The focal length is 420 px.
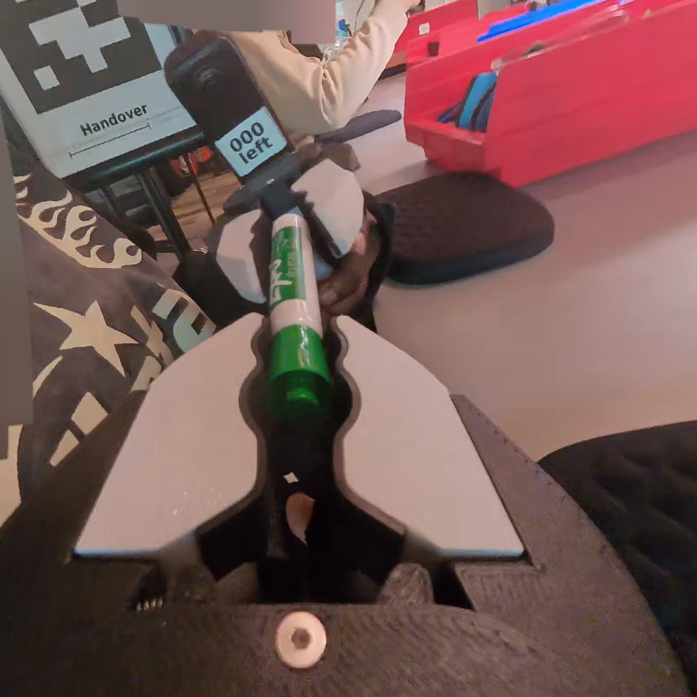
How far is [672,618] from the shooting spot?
11.5 cm

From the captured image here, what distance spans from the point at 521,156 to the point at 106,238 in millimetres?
350

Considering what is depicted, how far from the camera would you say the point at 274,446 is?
0.113m

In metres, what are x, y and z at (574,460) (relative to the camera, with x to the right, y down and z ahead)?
(0.076, 0.038, 0.157)

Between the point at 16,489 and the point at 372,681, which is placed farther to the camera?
the point at 16,489

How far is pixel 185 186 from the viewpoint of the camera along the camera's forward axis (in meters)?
2.972

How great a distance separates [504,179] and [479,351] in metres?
0.224

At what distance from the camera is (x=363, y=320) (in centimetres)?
29.2

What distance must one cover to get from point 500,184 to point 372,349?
0.315 meters

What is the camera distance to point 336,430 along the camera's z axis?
11.1 cm

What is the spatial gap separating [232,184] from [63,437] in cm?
427.8

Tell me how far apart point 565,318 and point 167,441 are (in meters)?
0.228

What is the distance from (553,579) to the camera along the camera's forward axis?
6.4cm

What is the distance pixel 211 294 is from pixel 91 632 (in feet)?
1.053

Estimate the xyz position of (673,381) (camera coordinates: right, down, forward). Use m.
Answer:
(0.135, 0.014, 0.198)

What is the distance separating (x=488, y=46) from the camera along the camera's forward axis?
1.657ft

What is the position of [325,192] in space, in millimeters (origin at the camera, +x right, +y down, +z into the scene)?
(-13, -74, 199)

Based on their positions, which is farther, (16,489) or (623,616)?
(16,489)

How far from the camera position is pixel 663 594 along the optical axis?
120 mm

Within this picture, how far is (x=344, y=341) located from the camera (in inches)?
4.47
